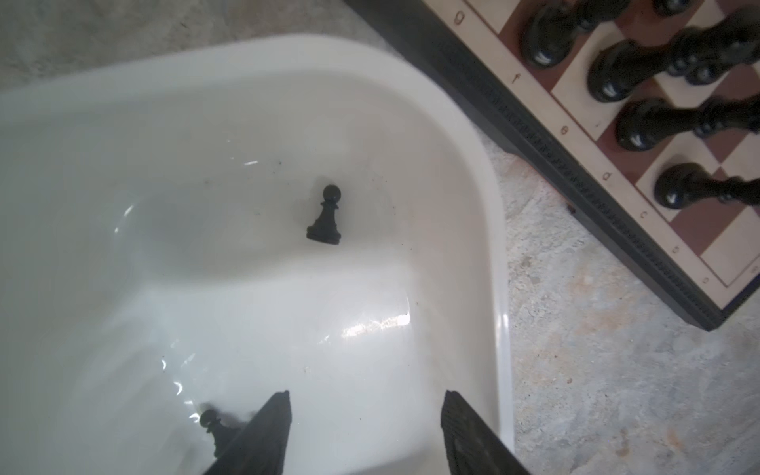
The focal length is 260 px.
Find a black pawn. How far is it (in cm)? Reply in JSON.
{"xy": [325, 216], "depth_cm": 12.2}
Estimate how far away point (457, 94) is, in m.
0.11
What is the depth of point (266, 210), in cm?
12.4
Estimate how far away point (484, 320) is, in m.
0.08
